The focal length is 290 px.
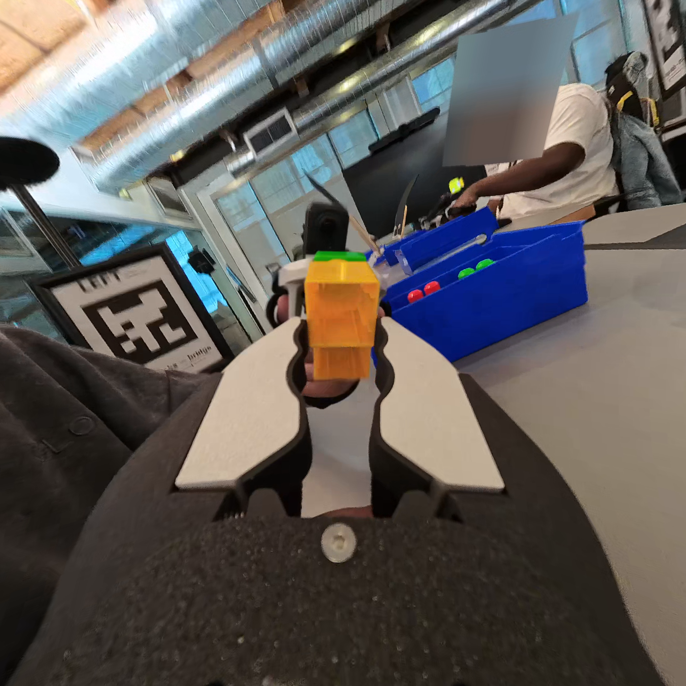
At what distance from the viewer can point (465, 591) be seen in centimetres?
4.4

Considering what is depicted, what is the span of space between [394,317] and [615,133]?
1298 millimetres

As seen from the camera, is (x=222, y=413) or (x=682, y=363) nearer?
(x=222, y=413)

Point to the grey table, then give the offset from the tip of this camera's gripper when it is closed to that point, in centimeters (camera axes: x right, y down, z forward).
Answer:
[556,389], offset (19.6, 5.3, 12.0)

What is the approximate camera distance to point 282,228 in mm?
4867

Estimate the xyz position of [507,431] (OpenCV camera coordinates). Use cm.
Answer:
(4.2, 2.3, 7.4)

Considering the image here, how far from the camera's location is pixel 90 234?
3.612 m

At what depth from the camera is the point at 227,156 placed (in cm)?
405.4

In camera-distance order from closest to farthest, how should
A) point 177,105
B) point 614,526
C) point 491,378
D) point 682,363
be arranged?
point 614,526
point 682,363
point 491,378
point 177,105

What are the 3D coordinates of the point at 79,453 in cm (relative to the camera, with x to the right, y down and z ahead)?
(-29.1, 12.2, 31.7)

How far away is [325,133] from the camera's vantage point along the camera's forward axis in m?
4.428

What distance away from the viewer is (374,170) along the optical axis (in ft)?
11.753

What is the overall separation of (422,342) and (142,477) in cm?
9.1

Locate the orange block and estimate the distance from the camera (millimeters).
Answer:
[341, 319], 125 millimeters

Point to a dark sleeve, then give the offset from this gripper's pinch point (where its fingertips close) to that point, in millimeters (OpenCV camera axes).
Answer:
(74,408), offset (-314, 87, 194)

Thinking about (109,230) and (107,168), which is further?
(109,230)

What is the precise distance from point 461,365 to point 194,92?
371.3cm

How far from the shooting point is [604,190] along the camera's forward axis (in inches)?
40.61

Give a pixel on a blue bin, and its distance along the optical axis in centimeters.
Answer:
(501, 315), 37.0 centimeters

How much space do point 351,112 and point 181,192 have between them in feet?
9.278

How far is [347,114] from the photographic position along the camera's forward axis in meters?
4.241
